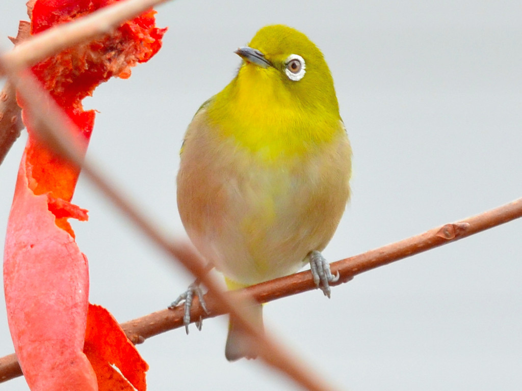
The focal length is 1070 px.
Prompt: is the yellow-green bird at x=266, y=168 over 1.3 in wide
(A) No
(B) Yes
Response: (B)

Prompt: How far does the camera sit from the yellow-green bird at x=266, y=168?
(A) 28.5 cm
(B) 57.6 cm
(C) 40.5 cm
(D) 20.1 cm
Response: (A)

